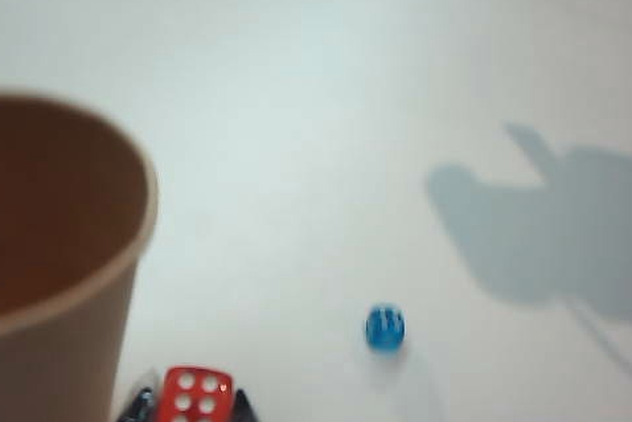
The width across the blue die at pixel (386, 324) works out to 1.3 cm.
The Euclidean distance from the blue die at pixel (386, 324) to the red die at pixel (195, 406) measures 14.4 cm.
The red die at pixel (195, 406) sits 9.4 cm from the camera.
